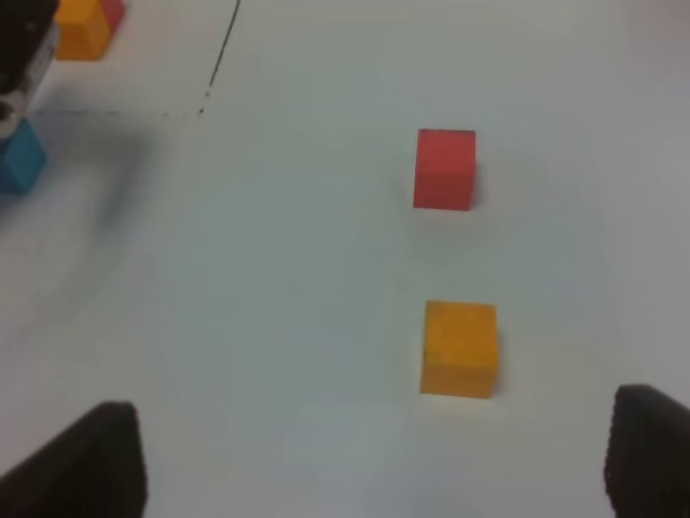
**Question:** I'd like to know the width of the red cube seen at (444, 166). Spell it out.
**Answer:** Forty millimetres

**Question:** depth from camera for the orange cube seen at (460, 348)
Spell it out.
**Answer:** Three hundred fifty-seven millimetres

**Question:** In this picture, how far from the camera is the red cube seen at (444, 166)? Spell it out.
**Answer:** Four hundred thirty-nine millimetres

